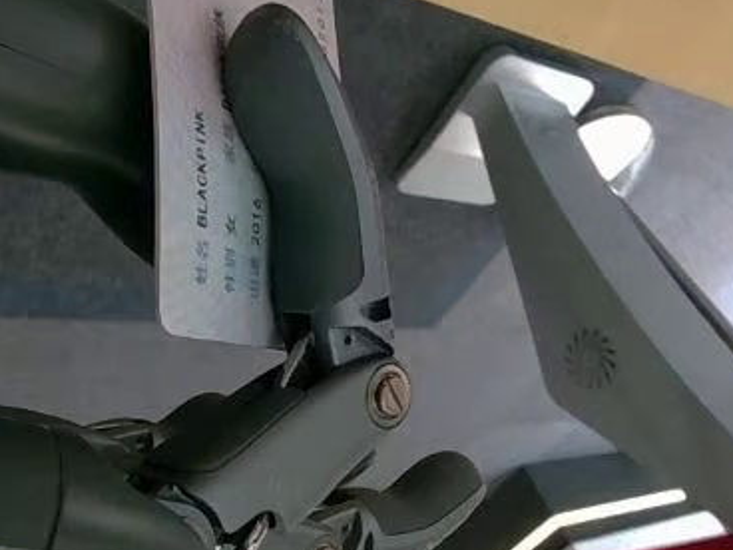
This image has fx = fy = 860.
* **depth to point 642,405:** 1202 mm
* **depth to point 688,475:** 1182 mm
* **depth to point 704,471:** 1160 mm
* **depth to point 726,379:** 1186 mm
